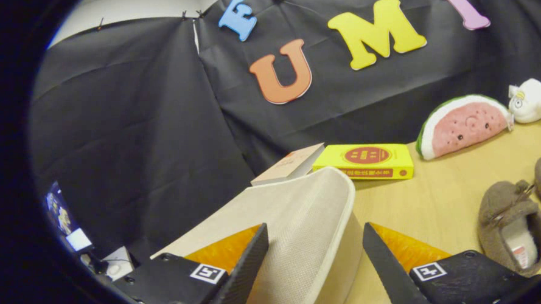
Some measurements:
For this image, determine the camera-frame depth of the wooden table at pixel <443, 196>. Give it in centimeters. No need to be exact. 25 cm, roughly.
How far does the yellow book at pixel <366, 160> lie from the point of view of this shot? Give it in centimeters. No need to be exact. It's roughly 45 cm from the lens.
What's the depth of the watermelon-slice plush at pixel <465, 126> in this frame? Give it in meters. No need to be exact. Maybe 0.30 m.
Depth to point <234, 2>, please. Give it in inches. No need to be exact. Depth: 34 in.
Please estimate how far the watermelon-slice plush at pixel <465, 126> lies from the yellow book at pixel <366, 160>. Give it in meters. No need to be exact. Best guess: 0.29 m.
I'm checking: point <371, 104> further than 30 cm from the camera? Yes.
